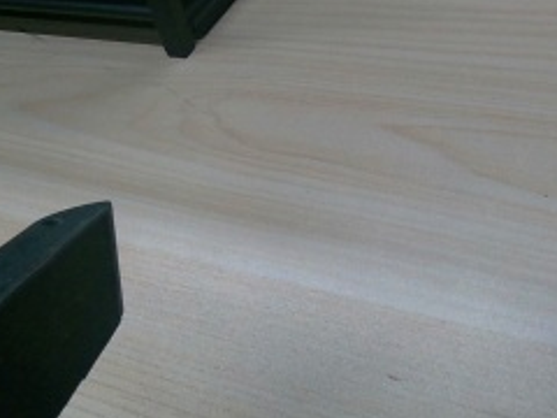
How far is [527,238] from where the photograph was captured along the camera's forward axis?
19.3 centimetres

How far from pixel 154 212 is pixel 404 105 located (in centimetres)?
13.5

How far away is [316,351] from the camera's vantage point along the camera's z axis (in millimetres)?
179

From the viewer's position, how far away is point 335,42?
0.996ft

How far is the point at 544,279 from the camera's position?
0.181 m

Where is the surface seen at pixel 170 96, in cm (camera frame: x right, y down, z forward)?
(-6.1, -6.5, 29.3)

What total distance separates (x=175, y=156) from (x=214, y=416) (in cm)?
13.2

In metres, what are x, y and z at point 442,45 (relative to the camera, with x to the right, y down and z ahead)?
(0.096, -0.095, 0.283)

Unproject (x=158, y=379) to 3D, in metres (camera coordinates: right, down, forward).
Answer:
(-0.041, 0.059, 0.182)

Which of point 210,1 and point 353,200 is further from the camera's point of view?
point 210,1

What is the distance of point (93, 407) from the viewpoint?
180mm

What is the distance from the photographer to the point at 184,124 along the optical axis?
10.78 inches

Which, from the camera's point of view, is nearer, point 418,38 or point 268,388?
point 268,388

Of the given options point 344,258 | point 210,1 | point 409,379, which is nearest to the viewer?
point 409,379

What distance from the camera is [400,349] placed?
17.4 cm

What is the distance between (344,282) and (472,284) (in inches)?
1.88

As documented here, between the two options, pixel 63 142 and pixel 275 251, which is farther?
pixel 63 142

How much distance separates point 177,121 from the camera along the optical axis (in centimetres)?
27.6

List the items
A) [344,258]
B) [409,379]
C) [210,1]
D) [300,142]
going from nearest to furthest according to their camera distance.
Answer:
[409,379] < [344,258] < [300,142] < [210,1]

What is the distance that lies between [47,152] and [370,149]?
17.1cm

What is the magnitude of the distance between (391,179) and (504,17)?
151 millimetres

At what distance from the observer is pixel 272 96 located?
27.8 centimetres

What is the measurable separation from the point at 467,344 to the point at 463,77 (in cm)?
15.2
